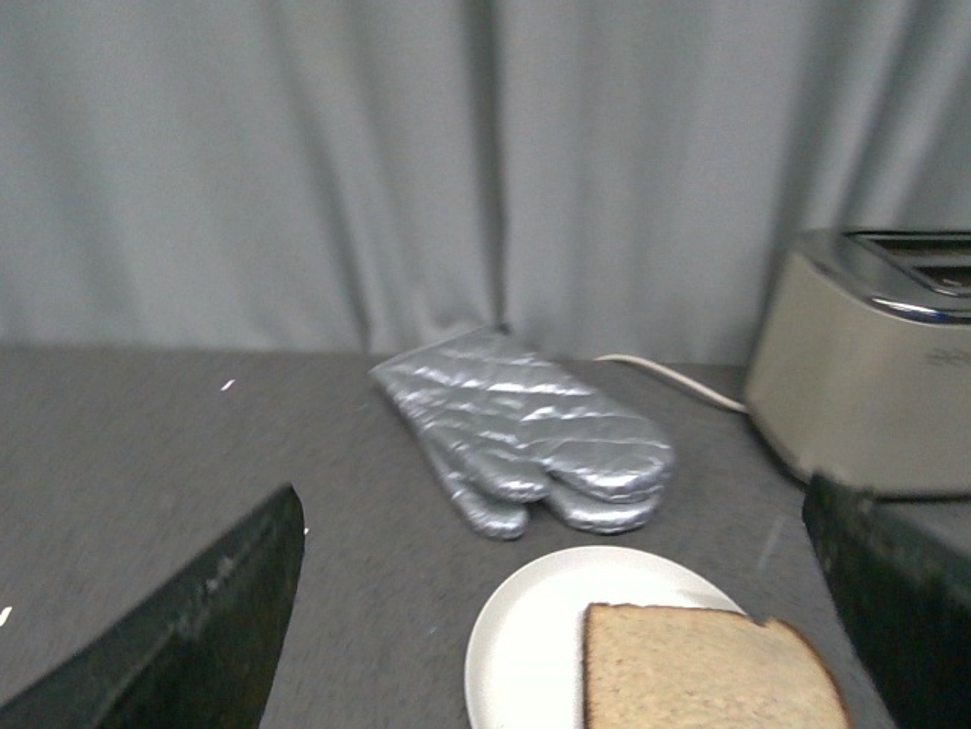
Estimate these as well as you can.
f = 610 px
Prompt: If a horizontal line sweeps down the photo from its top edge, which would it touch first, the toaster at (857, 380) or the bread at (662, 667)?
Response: the toaster

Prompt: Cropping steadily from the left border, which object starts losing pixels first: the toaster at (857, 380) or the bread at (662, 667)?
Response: the bread

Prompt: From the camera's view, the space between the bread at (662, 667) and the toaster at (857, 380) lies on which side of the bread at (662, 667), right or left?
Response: right

